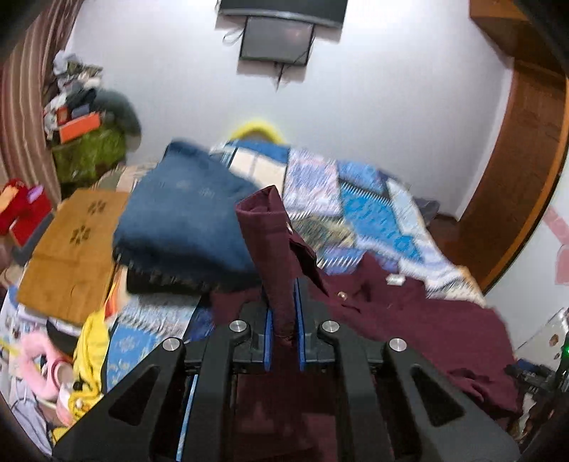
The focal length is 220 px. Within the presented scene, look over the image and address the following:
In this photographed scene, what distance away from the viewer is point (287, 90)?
1152mm

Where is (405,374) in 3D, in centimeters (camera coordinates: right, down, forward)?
(3.6, 4.4, 4.8)

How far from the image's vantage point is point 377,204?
67.4 centimetres

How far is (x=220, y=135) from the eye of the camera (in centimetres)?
131.4

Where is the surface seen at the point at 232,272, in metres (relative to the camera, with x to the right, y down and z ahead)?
(-0.065, 0.053, 0.263)

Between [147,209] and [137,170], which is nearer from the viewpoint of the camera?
[147,209]

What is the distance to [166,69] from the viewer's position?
952mm

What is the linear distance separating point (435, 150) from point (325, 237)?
1.653 meters

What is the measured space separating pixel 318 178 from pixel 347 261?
34.3 centimetres

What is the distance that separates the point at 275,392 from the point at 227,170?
0.345 meters

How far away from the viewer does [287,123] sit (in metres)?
1.298

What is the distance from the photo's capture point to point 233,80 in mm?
1081

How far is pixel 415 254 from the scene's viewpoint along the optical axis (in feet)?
1.812

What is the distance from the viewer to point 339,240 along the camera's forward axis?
448mm

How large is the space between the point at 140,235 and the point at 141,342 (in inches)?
6.15

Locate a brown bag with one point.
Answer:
[68, 252]

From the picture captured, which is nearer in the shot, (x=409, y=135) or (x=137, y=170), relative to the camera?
(x=137, y=170)

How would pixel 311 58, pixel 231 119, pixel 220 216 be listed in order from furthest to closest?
pixel 231 119, pixel 311 58, pixel 220 216
